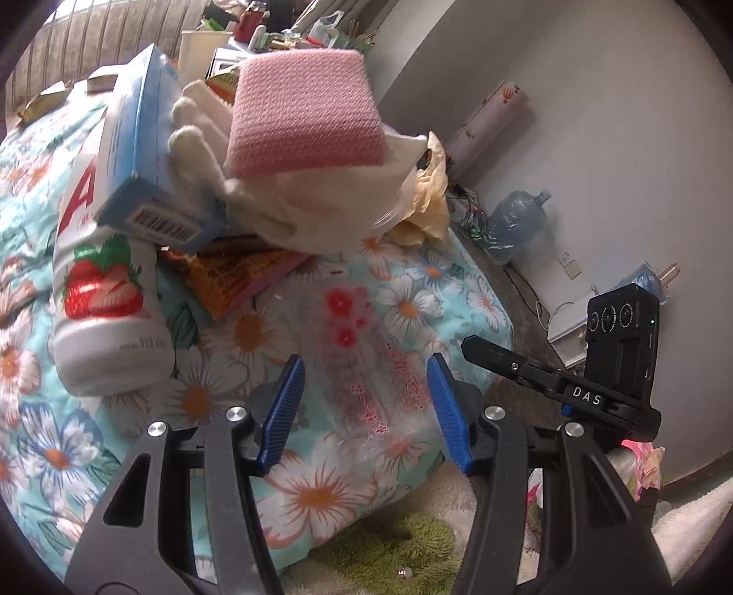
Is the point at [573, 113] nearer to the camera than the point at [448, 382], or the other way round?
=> the point at [448, 382]
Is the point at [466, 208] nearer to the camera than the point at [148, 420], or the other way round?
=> the point at [148, 420]
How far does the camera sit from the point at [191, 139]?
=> approx. 0.093 meters
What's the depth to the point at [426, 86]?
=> approx. 1.191 meters
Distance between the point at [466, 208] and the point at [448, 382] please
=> approx. 1.477 meters
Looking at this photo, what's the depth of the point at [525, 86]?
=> approx. 1.109 meters
